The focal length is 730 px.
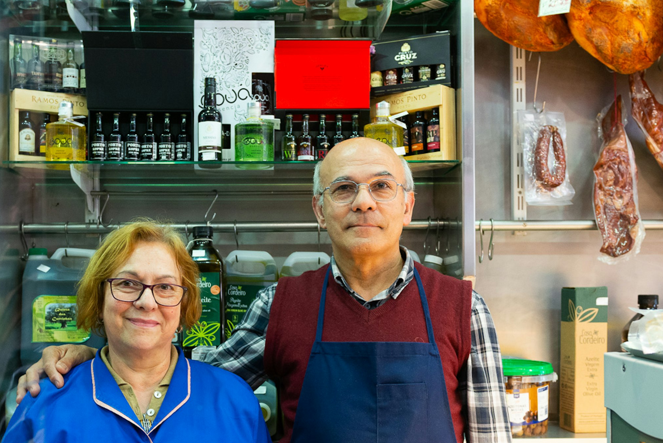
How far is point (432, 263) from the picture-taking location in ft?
8.10

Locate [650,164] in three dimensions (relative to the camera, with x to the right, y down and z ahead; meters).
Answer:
(1.22, -0.21, 2.93)

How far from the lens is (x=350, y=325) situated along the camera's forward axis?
1.73m

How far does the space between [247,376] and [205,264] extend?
1.87 ft

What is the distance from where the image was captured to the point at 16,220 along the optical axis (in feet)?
7.76

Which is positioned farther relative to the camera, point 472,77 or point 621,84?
point 621,84

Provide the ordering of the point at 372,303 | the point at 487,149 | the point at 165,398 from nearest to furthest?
1. the point at 165,398
2. the point at 372,303
3. the point at 487,149

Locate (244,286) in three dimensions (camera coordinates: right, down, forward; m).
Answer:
(-0.29, 0.21, 2.34)

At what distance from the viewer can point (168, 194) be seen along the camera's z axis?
2676 mm

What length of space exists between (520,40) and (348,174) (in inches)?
48.6

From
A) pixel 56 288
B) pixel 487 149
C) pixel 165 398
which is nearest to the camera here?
pixel 165 398

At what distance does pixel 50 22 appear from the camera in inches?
98.7

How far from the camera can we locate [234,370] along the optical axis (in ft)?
5.84

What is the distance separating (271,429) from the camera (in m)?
2.06

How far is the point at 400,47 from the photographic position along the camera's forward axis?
2.48 m

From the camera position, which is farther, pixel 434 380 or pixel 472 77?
pixel 472 77

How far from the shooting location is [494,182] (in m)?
2.91

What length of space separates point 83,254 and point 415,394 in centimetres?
127

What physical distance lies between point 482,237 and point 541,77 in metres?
0.65

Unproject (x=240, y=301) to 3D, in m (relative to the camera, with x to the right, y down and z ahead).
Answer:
(-0.30, 0.26, 2.32)

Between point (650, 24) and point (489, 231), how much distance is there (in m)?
0.86

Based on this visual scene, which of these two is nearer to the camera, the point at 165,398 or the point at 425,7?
the point at 165,398

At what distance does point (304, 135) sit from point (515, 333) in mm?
1158
